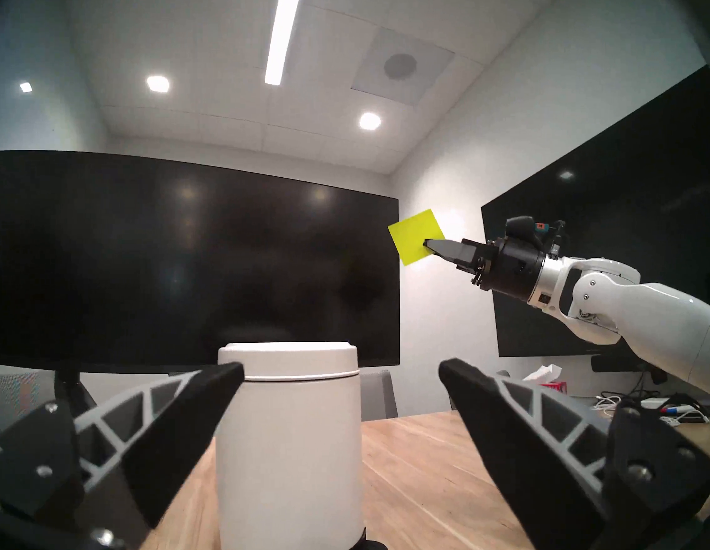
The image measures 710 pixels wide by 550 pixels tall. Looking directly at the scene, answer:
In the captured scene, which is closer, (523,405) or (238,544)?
(523,405)

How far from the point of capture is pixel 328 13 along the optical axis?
175.1 cm

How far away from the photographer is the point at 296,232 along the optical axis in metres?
0.565

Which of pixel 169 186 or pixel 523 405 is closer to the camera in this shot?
pixel 523 405

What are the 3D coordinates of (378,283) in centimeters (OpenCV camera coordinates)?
(5.1, 1.7, 62.6)

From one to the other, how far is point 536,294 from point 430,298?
2.342 metres

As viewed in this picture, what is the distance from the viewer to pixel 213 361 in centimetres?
47.4

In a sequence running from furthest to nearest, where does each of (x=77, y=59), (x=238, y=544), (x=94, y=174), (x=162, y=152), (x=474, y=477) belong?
(x=162, y=152) > (x=77, y=59) > (x=474, y=477) > (x=94, y=174) > (x=238, y=544)

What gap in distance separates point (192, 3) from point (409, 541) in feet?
8.653

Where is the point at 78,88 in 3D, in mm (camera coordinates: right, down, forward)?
(-2177, -1501, 1859)

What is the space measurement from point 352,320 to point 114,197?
0.467m

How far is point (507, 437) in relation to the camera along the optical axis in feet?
0.243

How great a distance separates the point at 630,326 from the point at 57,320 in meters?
0.775

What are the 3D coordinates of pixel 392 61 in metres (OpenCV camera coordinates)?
(0.285, -1.582, 2.138)

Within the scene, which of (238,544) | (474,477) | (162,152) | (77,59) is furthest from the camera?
(162,152)

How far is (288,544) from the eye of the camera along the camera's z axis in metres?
0.248

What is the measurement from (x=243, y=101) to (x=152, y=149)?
3.814 ft

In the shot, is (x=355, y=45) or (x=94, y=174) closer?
(x=94, y=174)

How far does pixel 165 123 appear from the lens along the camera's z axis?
2644 mm

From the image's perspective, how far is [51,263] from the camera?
385 mm

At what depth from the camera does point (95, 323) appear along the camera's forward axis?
40.5 cm

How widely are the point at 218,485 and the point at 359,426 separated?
6.45 inches

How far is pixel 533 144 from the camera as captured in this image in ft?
5.614
